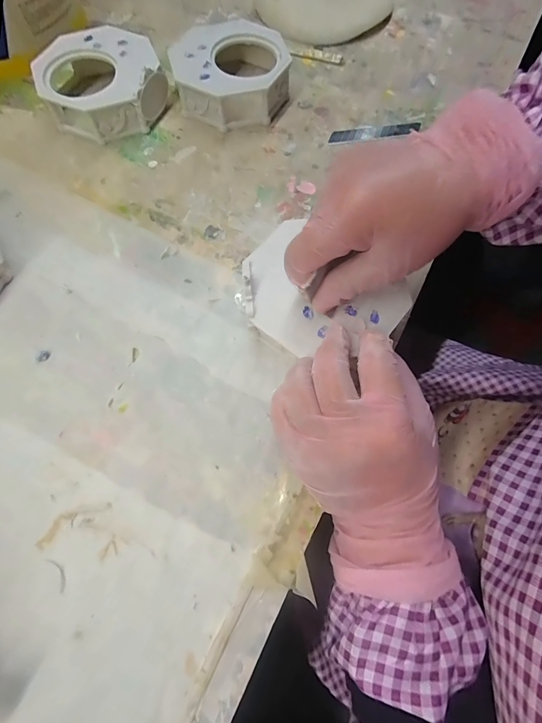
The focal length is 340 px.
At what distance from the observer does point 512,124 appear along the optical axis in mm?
167

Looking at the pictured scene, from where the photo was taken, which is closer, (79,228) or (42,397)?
(42,397)

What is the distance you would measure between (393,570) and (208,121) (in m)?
0.42

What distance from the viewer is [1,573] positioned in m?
0.21

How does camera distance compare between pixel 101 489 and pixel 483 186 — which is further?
pixel 101 489

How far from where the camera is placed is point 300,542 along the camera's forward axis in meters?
0.22

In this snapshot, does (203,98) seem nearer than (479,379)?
Yes

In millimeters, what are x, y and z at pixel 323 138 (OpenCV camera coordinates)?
(54, -229, 349)

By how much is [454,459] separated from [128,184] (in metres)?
0.40

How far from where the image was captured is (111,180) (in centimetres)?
33.1

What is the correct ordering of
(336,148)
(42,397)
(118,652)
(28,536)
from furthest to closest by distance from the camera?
(336,148) → (42,397) → (28,536) → (118,652)

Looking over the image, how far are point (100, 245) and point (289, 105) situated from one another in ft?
0.83

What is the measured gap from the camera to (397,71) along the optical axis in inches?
15.25

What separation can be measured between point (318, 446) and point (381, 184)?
0.14 m

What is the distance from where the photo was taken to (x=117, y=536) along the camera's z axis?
22.3 centimetres

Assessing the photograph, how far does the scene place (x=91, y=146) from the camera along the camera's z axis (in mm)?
344

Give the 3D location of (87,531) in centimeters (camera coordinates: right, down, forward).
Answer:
(-12.0, 11.1, 22.3)

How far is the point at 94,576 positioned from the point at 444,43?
25.32 inches

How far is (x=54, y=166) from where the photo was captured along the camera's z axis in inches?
13.22

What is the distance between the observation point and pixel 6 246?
298 mm

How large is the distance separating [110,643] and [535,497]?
0.27 meters

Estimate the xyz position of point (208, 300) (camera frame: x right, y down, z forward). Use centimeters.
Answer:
(-5.1, -5.0, 28.1)

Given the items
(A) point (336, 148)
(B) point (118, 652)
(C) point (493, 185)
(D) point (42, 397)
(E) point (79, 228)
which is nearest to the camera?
(C) point (493, 185)
